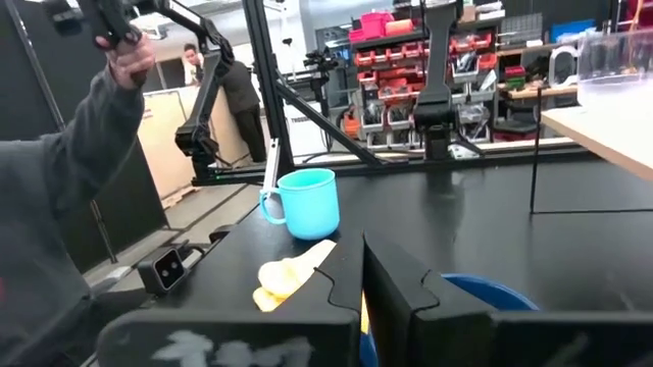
How long is a straight line from the fingertips to the mug @ (307, 192), in centimetres? Round it. Tell me briefly.
Roughly 37 centimeters.

